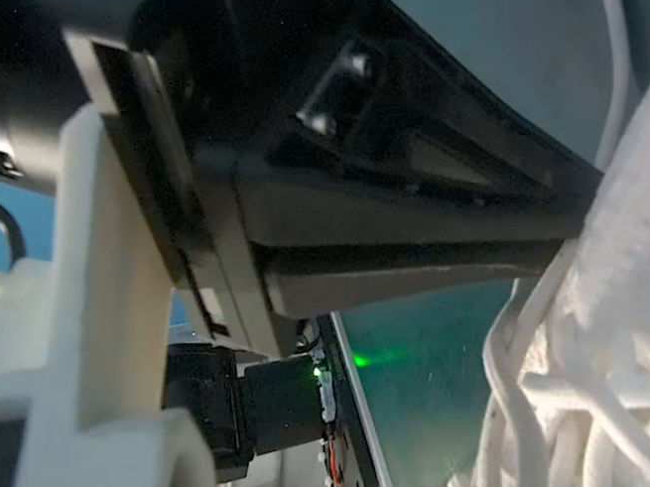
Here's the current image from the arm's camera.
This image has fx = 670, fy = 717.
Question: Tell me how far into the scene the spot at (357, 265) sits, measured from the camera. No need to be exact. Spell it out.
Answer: one hundred fifty-one millimetres

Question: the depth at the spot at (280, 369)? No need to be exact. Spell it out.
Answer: five hundred forty-one millimetres

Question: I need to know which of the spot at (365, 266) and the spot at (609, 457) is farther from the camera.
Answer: the spot at (365, 266)

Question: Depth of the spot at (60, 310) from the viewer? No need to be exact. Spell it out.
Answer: one hundred eighteen millimetres

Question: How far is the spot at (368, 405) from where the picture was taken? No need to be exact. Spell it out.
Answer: four hundred seventy-three millimetres

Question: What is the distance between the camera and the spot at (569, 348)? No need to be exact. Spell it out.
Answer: one hundred nineteen millimetres

